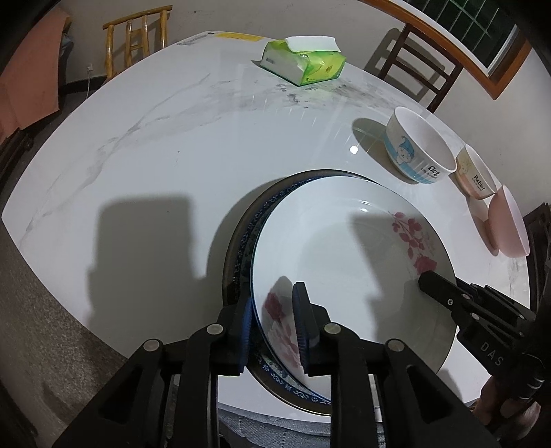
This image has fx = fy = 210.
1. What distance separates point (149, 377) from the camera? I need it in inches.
approx. 1.9 inches
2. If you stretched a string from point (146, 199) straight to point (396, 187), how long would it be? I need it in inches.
approx. 11.0 inches
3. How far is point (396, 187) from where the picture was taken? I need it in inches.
approx. 9.1 inches
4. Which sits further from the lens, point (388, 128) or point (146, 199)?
point (388, 128)
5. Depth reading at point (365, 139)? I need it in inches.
approx. 10.2 inches
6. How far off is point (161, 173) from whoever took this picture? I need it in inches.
approx. 7.0 inches
